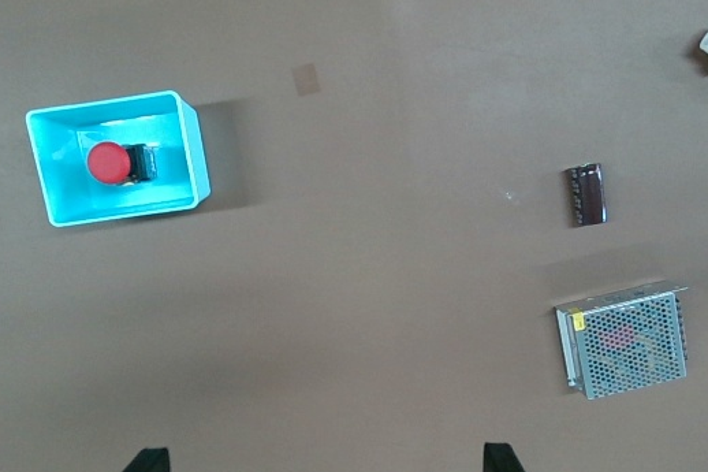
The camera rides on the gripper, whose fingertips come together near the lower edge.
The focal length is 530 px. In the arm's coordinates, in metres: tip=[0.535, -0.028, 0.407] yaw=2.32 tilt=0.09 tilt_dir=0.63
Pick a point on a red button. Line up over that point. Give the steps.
Red button: pixel (108, 162)
Going straight down, the gripper lands at: (358, 247)
Error right in the image ≈ -0.226 m
Error up in the image ≈ 0.095 m
Image right, in the arm's axes = (cos(yaw), sin(yaw)) = (cos(2.32), sin(2.32)) = (-0.681, 0.732)
Image up, in the arm's axes = (-sin(yaw), cos(yaw)) = (-0.732, -0.681)
Move = error right · image right + error up · image up = -0.226 · (-0.681, 0.732) + 0.095 · (-0.732, -0.681) = (0.084, -0.230) m
Goal = tip + move = (0.535, -0.028) + (0.084, -0.230) = (0.619, -0.258) m
Distance to move = √(0.084² + (-0.230)²) = 0.245 m
Lined up already (within 0.02 m)? 0.245 ≥ 0.02, so no
